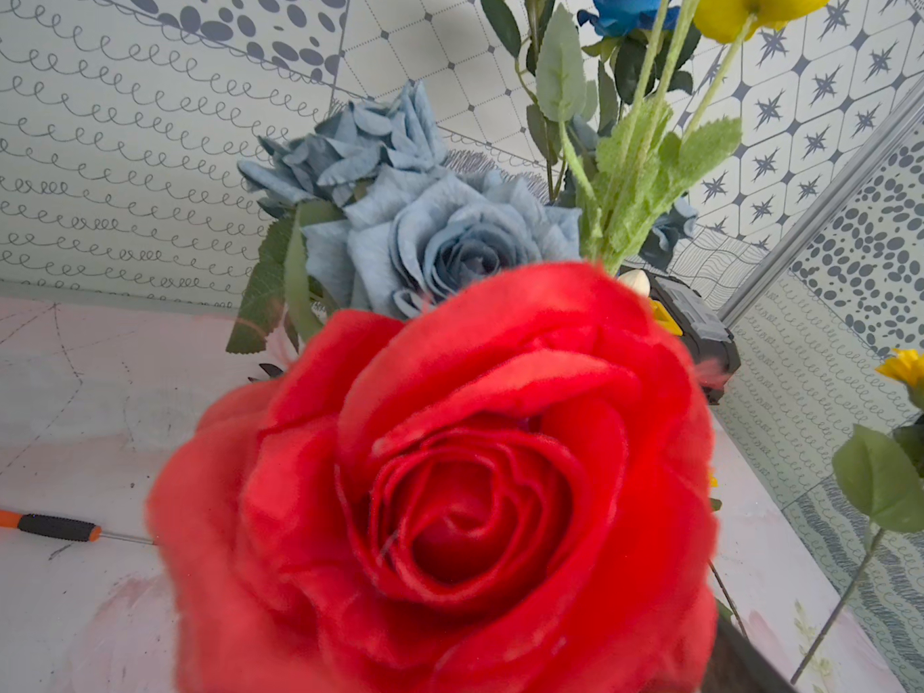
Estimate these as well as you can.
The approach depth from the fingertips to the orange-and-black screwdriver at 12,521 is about 186 millimetres.
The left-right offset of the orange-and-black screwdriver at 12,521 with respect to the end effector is 364 millimetres left.
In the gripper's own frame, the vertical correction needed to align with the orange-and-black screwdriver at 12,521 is 144 millimetres down.
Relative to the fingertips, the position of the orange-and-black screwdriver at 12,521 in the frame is higher.
